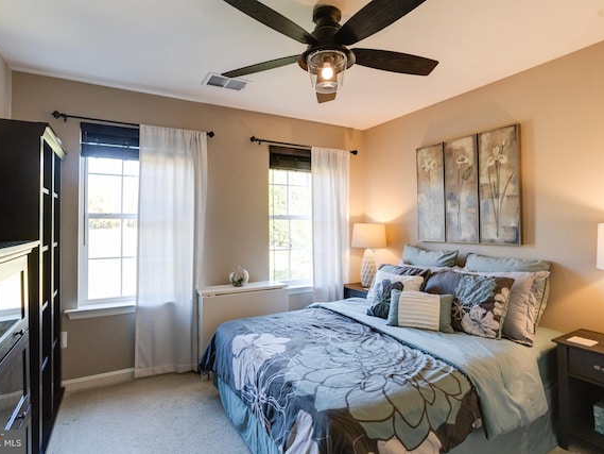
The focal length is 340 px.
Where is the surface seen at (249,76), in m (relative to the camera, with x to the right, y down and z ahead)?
(-0.43, -1.24, 2.79)

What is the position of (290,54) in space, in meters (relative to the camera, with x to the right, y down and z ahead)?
(-0.09, -1.24, 2.45)

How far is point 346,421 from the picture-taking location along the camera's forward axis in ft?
4.53

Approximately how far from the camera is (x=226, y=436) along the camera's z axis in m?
2.21

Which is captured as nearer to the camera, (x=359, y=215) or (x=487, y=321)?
(x=487, y=321)

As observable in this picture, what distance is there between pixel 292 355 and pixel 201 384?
4.63 feet

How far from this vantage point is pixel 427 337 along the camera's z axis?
7.27 ft

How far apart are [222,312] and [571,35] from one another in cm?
335

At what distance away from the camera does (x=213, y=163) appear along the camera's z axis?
3.42m

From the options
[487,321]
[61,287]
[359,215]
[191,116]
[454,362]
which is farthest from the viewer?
[359,215]

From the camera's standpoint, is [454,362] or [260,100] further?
[260,100]

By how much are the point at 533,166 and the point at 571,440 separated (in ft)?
6.24

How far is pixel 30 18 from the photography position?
2004 millimetres

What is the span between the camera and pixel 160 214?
10.1ft

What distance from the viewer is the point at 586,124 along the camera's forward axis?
2468 mm

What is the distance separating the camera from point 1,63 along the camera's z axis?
2.42 meters

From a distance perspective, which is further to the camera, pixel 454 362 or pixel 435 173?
pixel 435 173

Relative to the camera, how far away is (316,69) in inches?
72.4

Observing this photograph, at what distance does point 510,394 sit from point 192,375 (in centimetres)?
249

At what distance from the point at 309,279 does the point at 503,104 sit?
258 centimetres

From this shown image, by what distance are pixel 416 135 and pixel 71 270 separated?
11.7 feet

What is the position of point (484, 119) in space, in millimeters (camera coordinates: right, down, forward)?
(1611, -949, 3064)

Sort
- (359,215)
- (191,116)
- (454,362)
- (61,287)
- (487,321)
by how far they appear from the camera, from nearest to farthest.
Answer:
(454,362) < (487,321) < (61,287) < (191,116) < (359,215)
